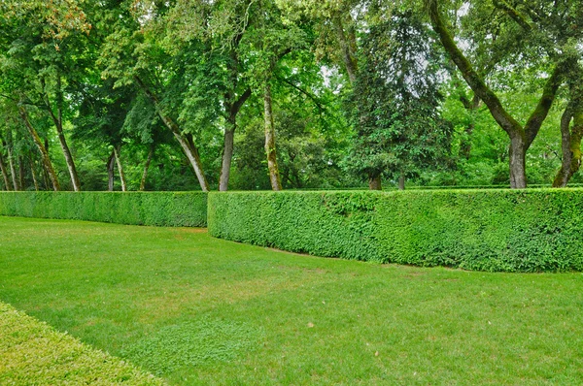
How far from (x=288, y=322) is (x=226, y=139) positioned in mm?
13481

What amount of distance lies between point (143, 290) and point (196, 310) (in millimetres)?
1612

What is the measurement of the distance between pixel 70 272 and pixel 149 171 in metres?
22.6

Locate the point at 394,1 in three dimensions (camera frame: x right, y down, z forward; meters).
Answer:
(2.63, -4.93, 9.31)

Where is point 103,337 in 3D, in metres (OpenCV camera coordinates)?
(-2.31, 1.79, 4.46)

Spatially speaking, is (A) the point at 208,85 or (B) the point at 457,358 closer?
(B) the point at 457,358

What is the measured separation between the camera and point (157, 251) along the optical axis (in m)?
10.2

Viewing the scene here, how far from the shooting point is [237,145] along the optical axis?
21578 mm

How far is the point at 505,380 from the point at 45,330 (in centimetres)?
425

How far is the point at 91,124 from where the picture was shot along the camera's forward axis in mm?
20281

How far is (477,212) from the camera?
779cm

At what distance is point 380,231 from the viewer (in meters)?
8.85

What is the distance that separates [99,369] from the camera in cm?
256

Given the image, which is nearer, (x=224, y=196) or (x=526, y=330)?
(x=526, y=330)

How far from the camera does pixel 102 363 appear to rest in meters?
2.66

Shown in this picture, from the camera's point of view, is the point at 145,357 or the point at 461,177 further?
the point at 461,177

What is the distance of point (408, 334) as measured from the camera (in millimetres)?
4461

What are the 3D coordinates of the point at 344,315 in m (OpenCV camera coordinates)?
(0.75, 1.74, 5.12)

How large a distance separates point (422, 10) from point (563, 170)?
6.88m

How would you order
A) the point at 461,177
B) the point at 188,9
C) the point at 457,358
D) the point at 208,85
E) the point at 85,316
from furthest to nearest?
the point at 461,177
the point at 208,85
the point at 188,9
the point at 85,316
the point at 457,358

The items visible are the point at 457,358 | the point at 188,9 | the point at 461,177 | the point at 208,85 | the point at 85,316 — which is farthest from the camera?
the point at 461,177

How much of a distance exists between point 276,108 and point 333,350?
18.4 m

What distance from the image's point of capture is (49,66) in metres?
17.6
